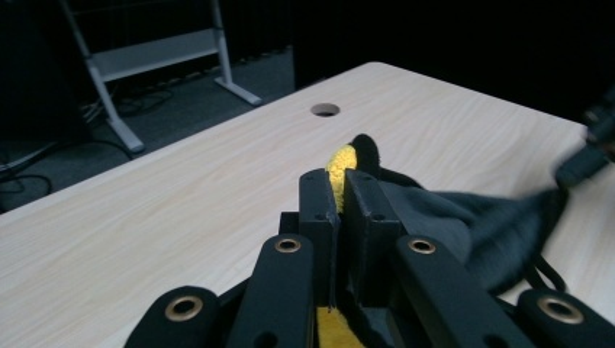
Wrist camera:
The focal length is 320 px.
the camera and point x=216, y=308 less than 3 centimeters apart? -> no
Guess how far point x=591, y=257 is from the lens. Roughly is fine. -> 30 centimeters
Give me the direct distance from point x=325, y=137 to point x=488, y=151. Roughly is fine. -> 23 centimeters
